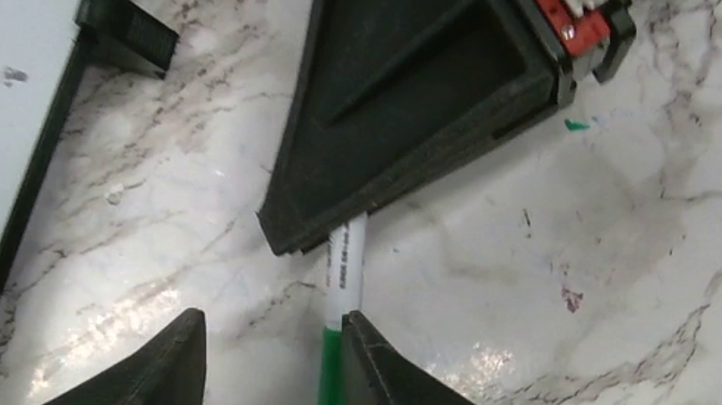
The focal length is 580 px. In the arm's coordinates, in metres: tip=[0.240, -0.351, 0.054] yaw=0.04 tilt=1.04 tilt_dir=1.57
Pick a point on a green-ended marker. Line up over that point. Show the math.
Green-ended marker: at (345, 245)
Where the gripper would land: (270, 330)
Gap right in the image ≈ 0.019 m
Gap up in the image ≈ 0.022 m
Image right, in the arm's axes = (cos(yaw), sin(yaw)) = (cos(0.04), sin(0.04)) = (0.999, 0.040)
Image up, in the arm's axes = (-sin(yaw), cos(yaw)) = (-0.040, 0.999)
Move = gap right * image right + gap up * image up = 0.019 * (0.999, 0.040) + 0.022 * (-0.040, 0.999) = (0.018, 0.023) m
New position = tip + move = (0.240, -0.351) + (0.018, 0.023) = (0.258, -0.328) m
Length of the move = sqrt(0.018^2 + 0.023^2) = 0.029 m
Lined up to begin with (within 0.02 m)? 0.029 >= 0.02, so no
